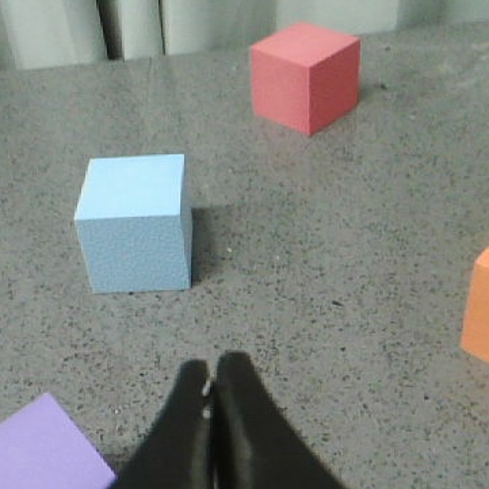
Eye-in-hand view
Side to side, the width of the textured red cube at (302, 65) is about 0.084 m.
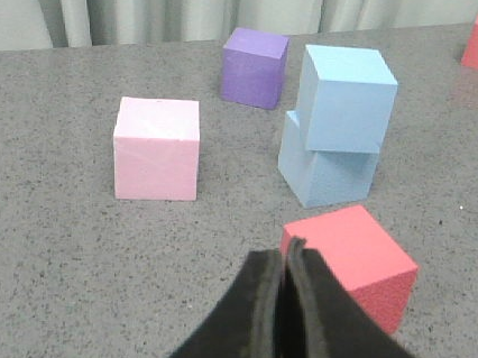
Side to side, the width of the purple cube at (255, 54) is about 0.063 m.
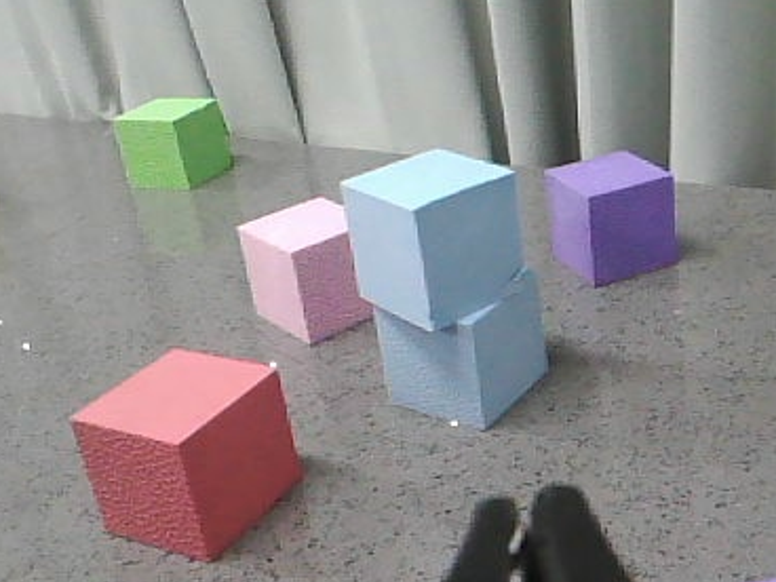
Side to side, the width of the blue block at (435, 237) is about 0.079 m.
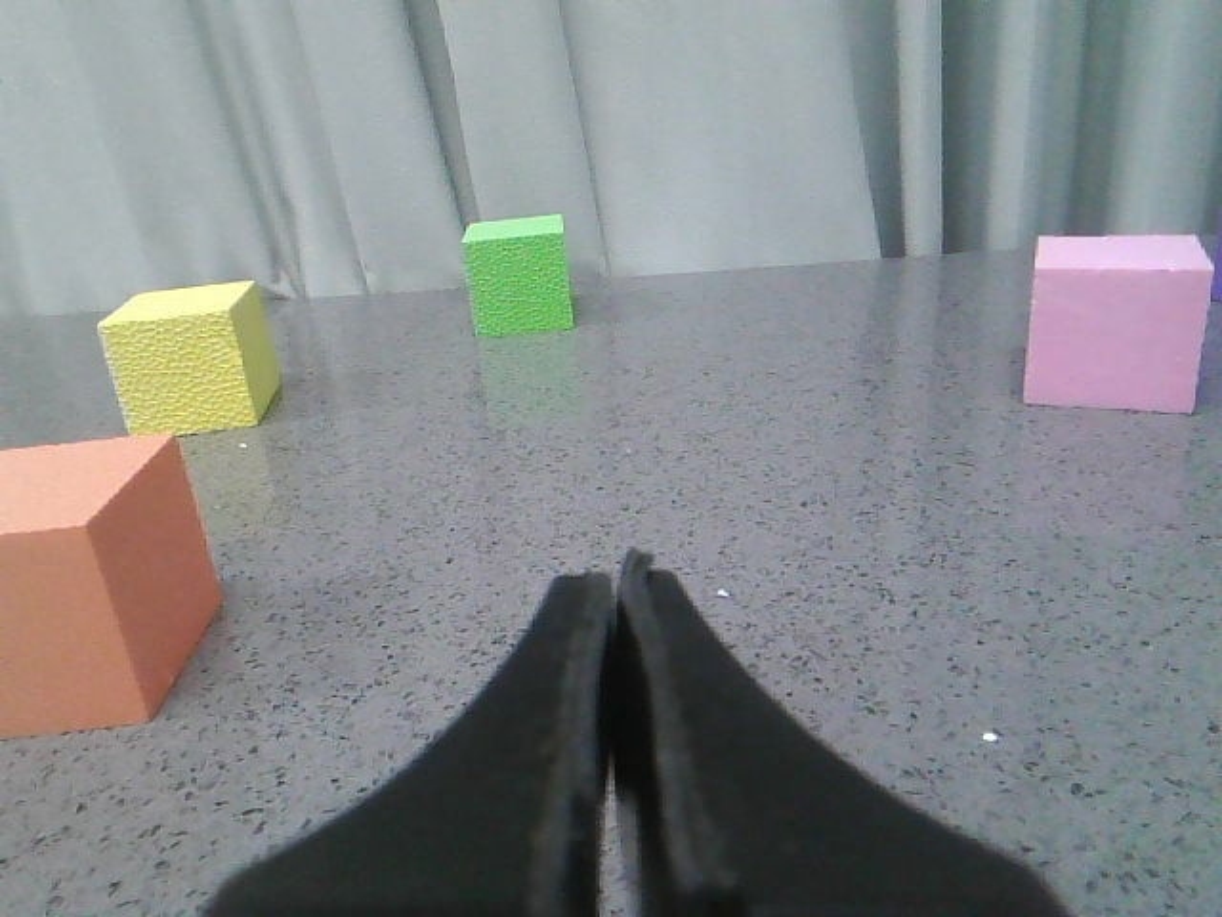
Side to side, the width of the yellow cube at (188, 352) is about 0.078 m.
